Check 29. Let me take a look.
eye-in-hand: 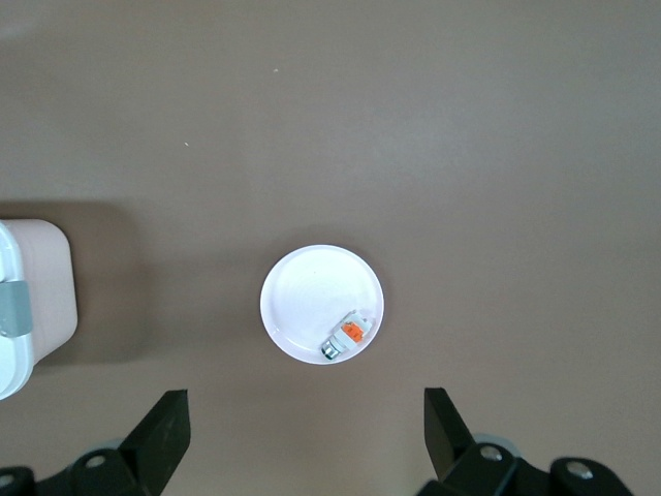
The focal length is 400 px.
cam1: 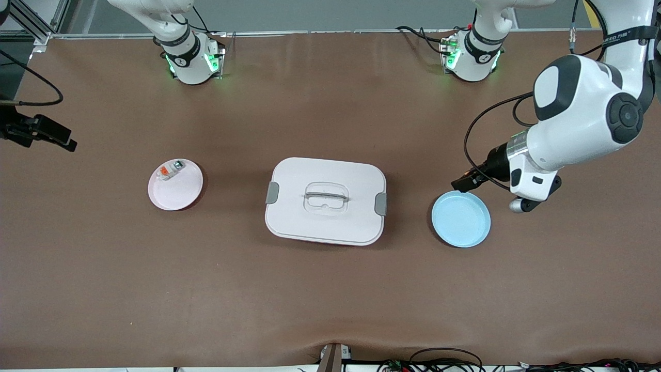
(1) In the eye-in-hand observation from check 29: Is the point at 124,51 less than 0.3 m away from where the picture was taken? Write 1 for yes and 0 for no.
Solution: 0
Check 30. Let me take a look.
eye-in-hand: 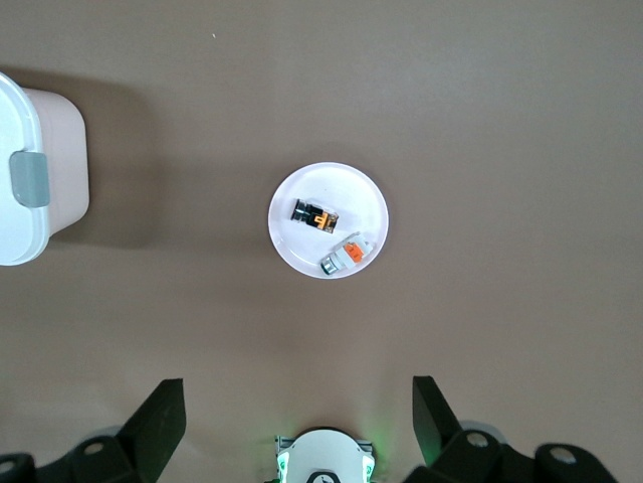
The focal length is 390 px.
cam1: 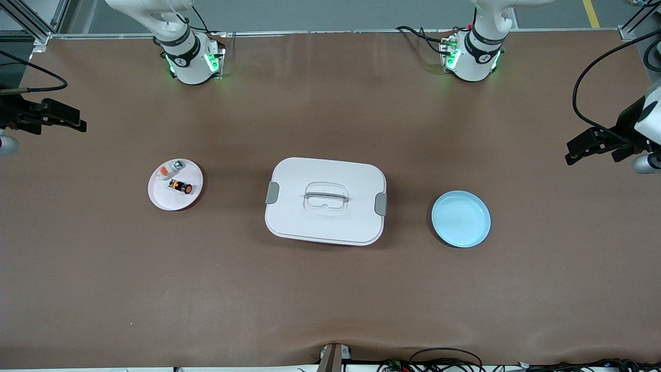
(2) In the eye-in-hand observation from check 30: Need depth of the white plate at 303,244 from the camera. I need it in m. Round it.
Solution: About 0.62 m.
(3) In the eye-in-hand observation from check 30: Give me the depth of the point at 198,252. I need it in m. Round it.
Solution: The point at 198,252 sits about 0.64 m away.
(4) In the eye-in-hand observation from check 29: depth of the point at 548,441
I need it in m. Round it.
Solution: 0.65 m from the camera.
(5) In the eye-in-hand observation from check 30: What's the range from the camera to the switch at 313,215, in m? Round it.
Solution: I'd estimate 0.58 m.
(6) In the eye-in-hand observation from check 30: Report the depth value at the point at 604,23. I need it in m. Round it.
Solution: It's 0.51 m away.
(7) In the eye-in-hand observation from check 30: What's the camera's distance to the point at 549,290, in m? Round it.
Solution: 0.64 m from the camera.
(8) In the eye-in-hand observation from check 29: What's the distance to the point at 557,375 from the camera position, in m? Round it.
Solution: The depth is 0.63 m.
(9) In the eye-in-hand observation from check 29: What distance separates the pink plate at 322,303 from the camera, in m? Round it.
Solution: Estimated at 0.61 m.
